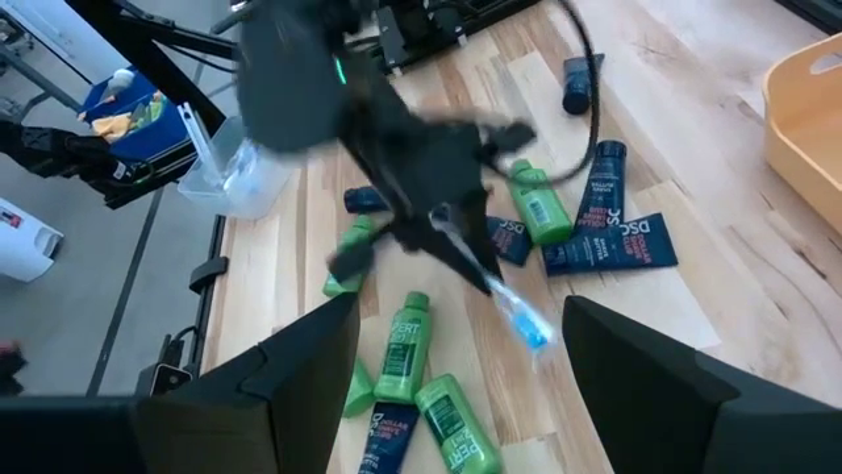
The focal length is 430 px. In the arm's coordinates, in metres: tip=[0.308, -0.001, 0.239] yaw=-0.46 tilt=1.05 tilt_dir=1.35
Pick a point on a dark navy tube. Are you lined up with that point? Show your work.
Dark navy tube: pixel (629, 245)
Where the gripper would land, going straight down: (576, 468)
Error right in the picture: about 0.077 m
Error up in the picture: about 0.158 m
Picture right, in the arm's axes = (cos(yaw), sin(yaw)) = (cos(-0.46), sin(-0.46)) = (0.896, -0.444)
Picture up, in the arm's axes = (-sin(yaw), cos(yaw)) = (0.444, 0.896)
Move = error right * picture right + error up * picture up = 0.077 * (0.896, -0.444) + 0.158 * (0.444, 0.896) = (0.139, 0.107) m
Target = tip + move = (0.308, -0.001) + (0.139, 0.107) = (0.447, 0.106) m
Distance to move = sqrt(0.139^2 + 0.107^2) = 0.175 m
Lined up (within 0.02 m)? 0.175 >= 0.02, so no
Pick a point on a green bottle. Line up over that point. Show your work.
Green bottle: pixel (469, 453)
Where the gripper would land, going straight down: (576, 468)
Error right in the picture: about -0.070 m
Error up in the picture: about 0.010 m
Picture right, in the arm's axes = (cos(yaw), sin(yaw)) = (cos(-0.46), sin(-0.46)) = (0.896, -0.444)
Picture up, in the arm's axes = (-sin(yaw), cos(yaw)) = (0.444, 0.896)
Move = error right * picture right + error up * picture up = -0.070 * (0.896, -0.444) + 0.010 * (0.444, 0.896) = (-0.058, 0.040) m
Target = tip + move = (0.308, -0.001) + (-0.058, 0.040) = (0.250, 0.039) m
Distance to move = sqrt((-0.058)^2 + 0.040^2) = 0.070 m
Lined up already (within 0.02 m)? 0.070 >= 0.02, so no
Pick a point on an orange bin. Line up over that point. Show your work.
Orange bin: pixel (803, 87)
Where the gripper would land, going straight down: (576, 468)
Error right in the picture: about 0.227 m
Error up in the picture: about 0.244 m
Picture right, in the arm's axes = (cos(yaw), sin(yaw)) = (cos(-0.46), sin(-0.46)) = (0.896, -0.444)
Picture up, in the arm's axes = (-sin(yaw), cos(yaw)) = (0.444, 0.896)
Move = error right * picture right + error up * picture up = 0.227 * (0.896, -0.444) + 0.244 * (0.444, 0.896) = (0.312, 0.118) m
Target = tip + move = (0.308, -0.001) + (0.312, 0.118) = (0.620, 0.117) m
Distance to move = sqrt(0.312^2 + 0.118^2) = 0.334 m
Lined up already (within 0.02 m)? 0.334 >= 0.02, so no
